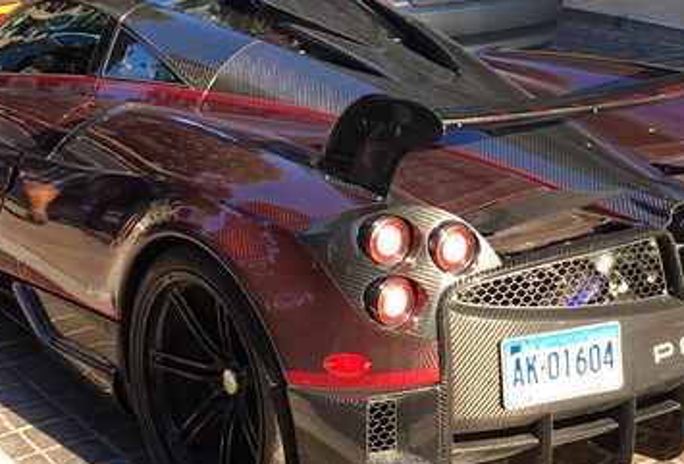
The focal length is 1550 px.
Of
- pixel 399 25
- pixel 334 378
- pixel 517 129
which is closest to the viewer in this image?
pixel 334 378

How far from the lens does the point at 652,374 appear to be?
12.9 ft

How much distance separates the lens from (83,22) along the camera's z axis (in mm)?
5426

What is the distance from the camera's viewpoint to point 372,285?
3670 millimetres

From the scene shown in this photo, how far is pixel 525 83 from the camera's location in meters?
5.45

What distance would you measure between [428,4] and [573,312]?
5958 millimetres

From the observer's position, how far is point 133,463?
473cm

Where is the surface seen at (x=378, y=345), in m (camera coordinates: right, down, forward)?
(0.09, 0.27, 3.70)

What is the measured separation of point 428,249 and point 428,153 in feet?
2.17

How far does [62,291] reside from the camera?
4762mm

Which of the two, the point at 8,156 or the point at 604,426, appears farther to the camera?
the point at 8,156

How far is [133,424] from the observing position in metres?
5.03

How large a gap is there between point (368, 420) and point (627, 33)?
953 cm

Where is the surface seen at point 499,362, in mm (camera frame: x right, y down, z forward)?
(382, 317, 3759)

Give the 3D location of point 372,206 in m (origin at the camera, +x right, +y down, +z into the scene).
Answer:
(0.08, -0.06, 3.78)

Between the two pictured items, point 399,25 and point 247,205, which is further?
point 399,25

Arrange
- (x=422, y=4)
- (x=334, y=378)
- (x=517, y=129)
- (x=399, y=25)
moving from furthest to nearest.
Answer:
(x=422, y=4) > (x=399, y=25) > (x=517, y=129) > (x=334, y=378)

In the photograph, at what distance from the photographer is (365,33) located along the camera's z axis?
5.16 metres

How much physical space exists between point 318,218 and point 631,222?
2.70 feet

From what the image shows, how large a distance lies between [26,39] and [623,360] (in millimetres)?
2784

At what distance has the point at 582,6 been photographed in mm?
13453

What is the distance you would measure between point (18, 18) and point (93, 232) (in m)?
1.63
